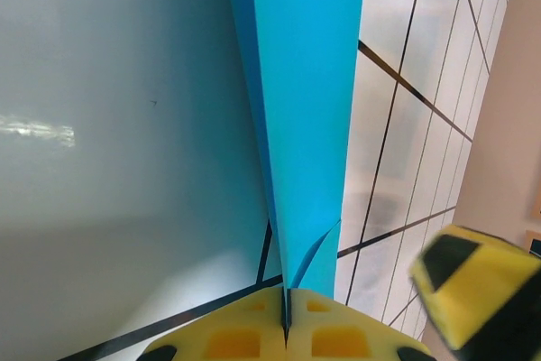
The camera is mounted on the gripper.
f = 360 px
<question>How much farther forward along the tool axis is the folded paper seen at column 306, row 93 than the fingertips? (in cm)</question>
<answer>5.0</answer>
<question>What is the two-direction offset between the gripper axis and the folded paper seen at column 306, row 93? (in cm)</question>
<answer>0.6 right, 4.4 up</answer>
